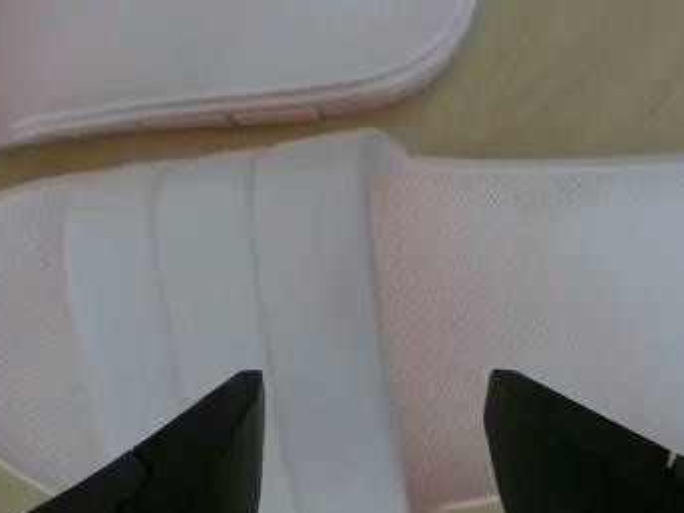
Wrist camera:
Input: Check whether the distance from the camera to the spot at pixel (239, 392) is below 20 centimeters.
Output: yep
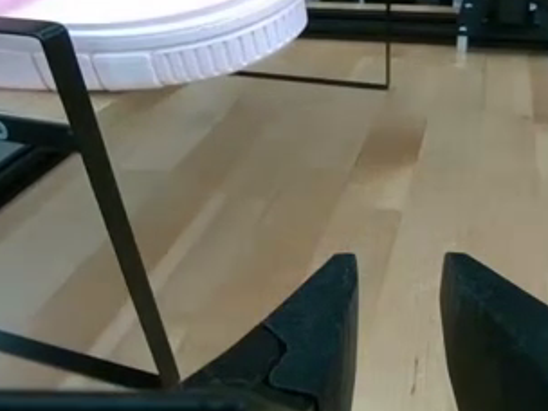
Input: Check whether the distance from the camera to the spot at pixel (76, 224) is below 70 centimeters.
Output: yep
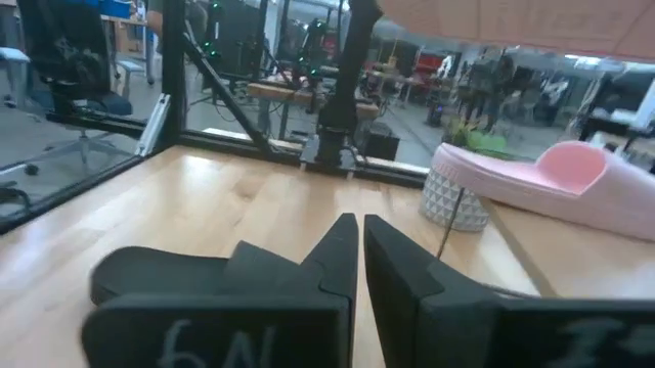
Input: Check whether the distance from the camera to the spot at pixel (32, 124) is below 400 centimeters.
Output: yep
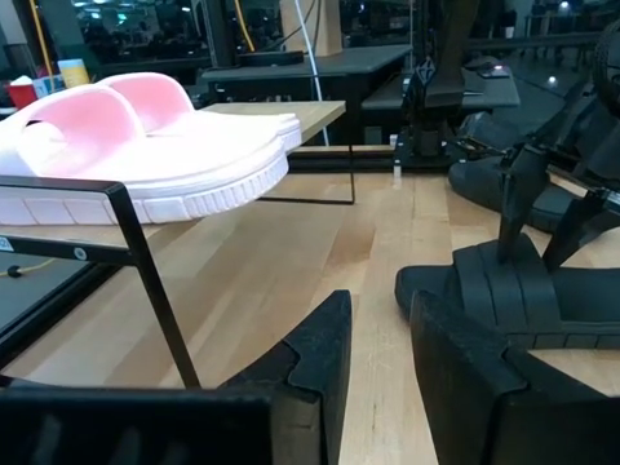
Input: Check whether the distance from the camera to the spot at pixel (565, 289) is below 60 centimeters.
Output: yep
